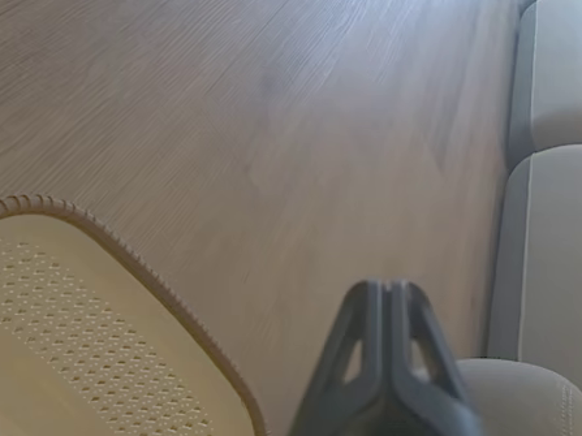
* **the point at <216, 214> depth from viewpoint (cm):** 79
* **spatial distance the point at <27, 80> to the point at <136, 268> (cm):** 26
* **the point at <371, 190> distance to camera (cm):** 115
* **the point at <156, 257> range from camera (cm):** 70
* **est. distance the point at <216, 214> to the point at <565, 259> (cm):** 94
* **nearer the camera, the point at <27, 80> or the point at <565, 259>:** point at <27, 80>
